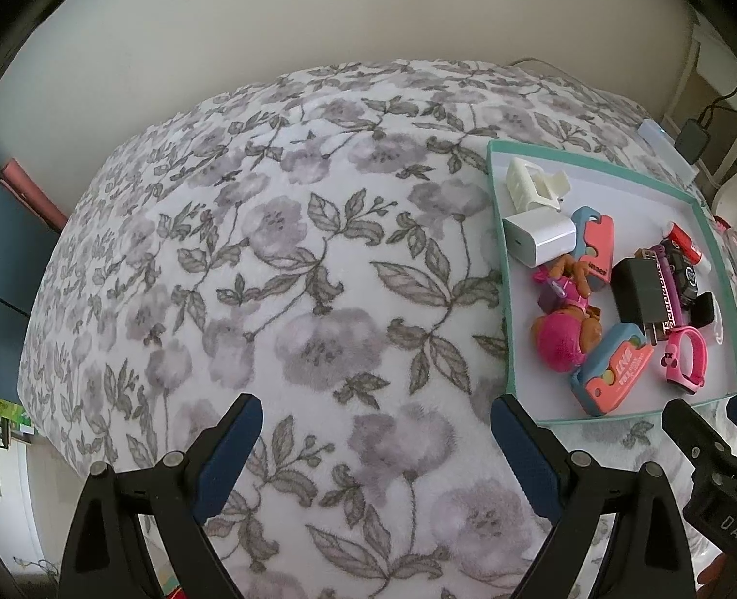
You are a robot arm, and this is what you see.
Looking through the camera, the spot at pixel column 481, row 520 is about 6 inches away.
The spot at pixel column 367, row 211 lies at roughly 10 inches from the camera.
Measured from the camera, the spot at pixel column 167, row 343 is 9 inches away.
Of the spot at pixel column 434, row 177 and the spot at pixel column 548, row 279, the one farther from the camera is the spot at pixel column 434, row 177.
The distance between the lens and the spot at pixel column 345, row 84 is 14 inches.
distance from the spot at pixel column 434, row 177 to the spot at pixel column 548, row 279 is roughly 6 inches
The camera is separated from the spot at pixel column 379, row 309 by 8 inches.
